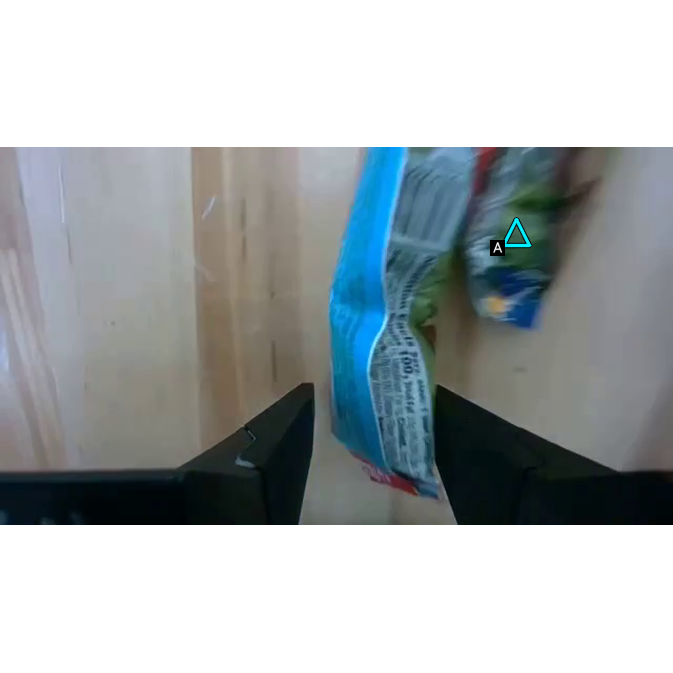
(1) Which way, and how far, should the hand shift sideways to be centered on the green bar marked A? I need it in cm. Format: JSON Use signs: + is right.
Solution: {"right_cm": 4.3}
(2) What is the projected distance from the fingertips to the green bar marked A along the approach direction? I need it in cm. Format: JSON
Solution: {"result_cm": 1.0}
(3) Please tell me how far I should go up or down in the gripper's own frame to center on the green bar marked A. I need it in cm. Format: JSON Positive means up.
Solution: {"up_cm": 5.1}
